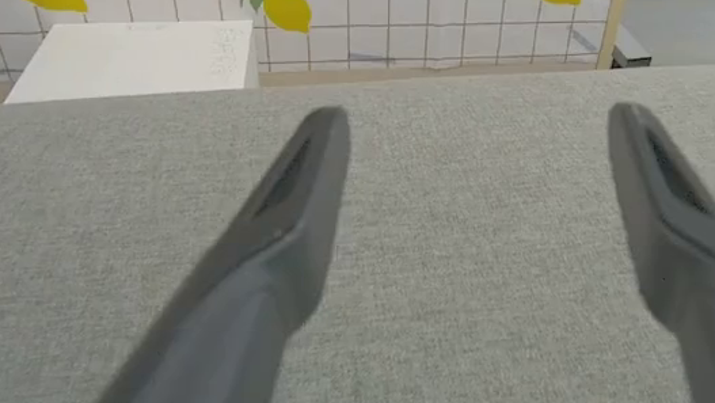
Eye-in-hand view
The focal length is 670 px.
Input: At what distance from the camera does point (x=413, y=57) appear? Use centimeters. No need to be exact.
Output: 86
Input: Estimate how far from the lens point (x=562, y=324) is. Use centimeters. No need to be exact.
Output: 20
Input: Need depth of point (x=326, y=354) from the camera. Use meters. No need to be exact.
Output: 0.20
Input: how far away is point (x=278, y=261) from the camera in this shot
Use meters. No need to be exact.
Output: 0.09
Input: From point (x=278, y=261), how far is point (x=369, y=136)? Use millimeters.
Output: 199
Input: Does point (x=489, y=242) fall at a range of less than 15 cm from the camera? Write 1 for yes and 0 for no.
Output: 0
